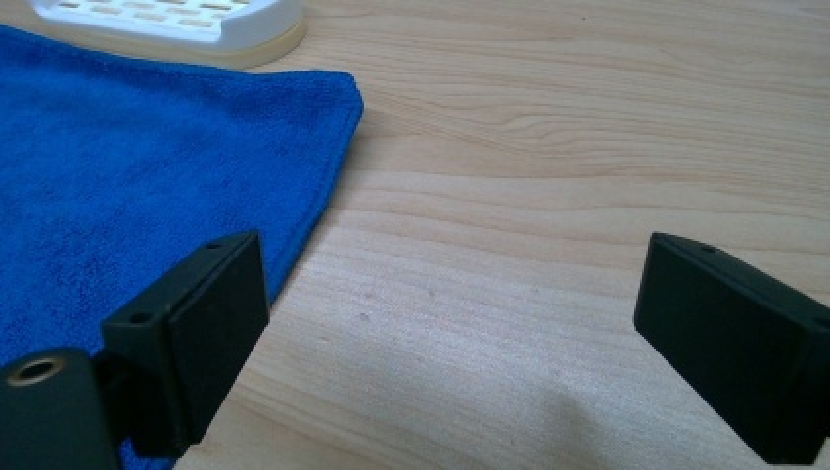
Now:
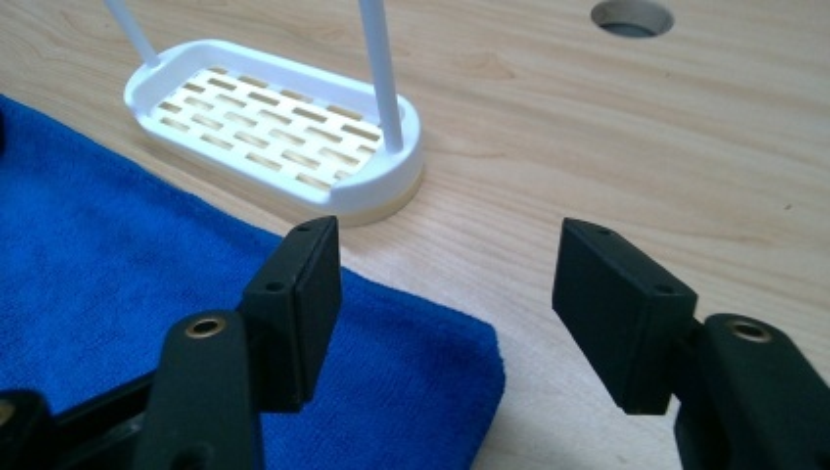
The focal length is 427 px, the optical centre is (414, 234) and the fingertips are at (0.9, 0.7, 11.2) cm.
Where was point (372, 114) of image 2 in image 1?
out of view
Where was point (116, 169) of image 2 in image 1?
[23, 44]
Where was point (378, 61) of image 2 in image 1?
out of view
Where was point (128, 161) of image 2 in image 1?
[34, 36]
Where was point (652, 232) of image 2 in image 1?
[487, 42]
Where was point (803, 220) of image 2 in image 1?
[593, 24]
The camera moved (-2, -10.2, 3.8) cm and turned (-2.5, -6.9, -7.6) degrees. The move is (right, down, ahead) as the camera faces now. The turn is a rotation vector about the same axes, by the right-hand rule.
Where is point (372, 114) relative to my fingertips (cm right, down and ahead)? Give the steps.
Same point in image 1: out of view, so can't triangulate
Depth by eye ≈ 20.8 cm
Right of the camera = (x − centre x) × depth / focal length = (372 − 414) × 20.8 / 427 = -2.0 cm
Down from the camera = (y − centre y) × depth / focal length = (114 − 234) × 20.8 / 427 = -5.8 cm
Offset = (right, down, depth) − fingertips = (-2.0, -5.8, 20.8) − (0.9, 0.7, 11.2) = (-2.9, -6.5, 9.6) cm
Would closing now pinch that exact spot? no
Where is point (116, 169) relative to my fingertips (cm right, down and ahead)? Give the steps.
Same point in image 1: (23, 44)
Lens distortion: small
Corrected for the turn = (23, 44) rotated by (2.5, 6.9, 7.6) degrees = (128, -4)
Disparity in y = -4 − 169 = -173 px
Pixels from centre = -4 − 234 = -238 px
Depth = (focal length × move down − pixels from centre × move ahead) / disparity = (427 × (-10.2) − (-238) × 3.8) / (-173) = (-4355.4 − (-904.4)) / (-173) = -3451 / (-173) = 19.9 cm
Right of the camera ≈ -14.0 cm
Down from the camera ≈ -3.1 cm
Offset = (right, down, depth) − fingertips = (-14.0, -3.1, 19.9) − (0.9, 0.7, 11.2) = (-14.9, -3.8, 8.7) cm
Would closing now pinch that exact spot? no
